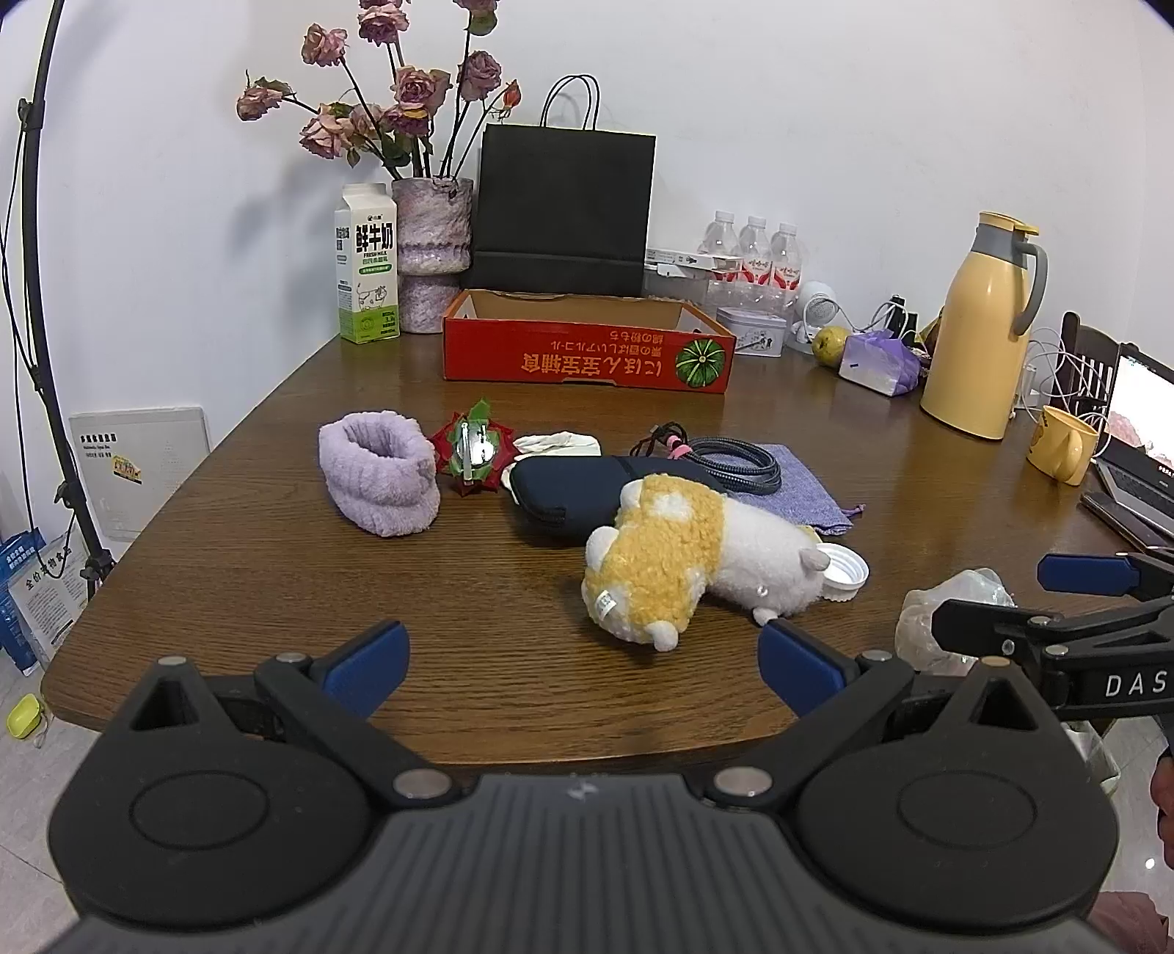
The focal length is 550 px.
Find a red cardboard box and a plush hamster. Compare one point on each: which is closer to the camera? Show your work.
Red cardboard box: pixel (548, 339), depth ≈ 57.8 cm
Plush hamster: pixel (679, 541), depth ≈ 25.9 cm
Depths: 25.9 < 57.8
Closer to the camera: plush hamster
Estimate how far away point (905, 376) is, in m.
0.732
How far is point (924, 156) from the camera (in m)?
0.801
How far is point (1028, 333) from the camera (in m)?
0.549
